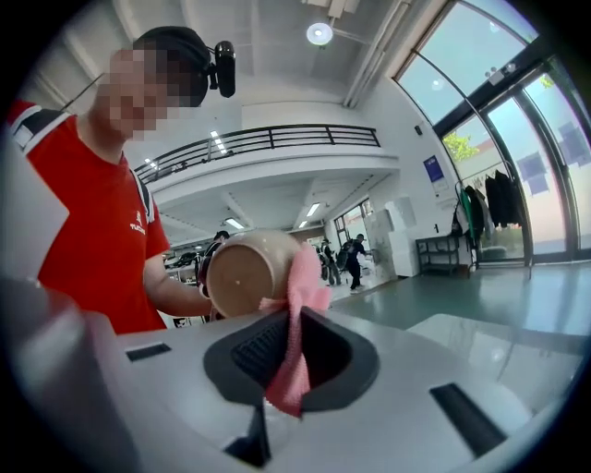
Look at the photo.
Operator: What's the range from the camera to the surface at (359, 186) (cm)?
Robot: Approx. 401.7 centimeters
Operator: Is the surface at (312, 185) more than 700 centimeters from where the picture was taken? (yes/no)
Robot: No
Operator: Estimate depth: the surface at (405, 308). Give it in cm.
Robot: Approx. 147.3 centimeters
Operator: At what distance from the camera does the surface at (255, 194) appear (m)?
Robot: Approx. 3.305 meters
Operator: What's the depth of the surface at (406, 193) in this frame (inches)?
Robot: Approx. 100.5 inches
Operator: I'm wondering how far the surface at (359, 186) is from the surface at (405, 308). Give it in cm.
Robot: Approx. 365.8 centimeters
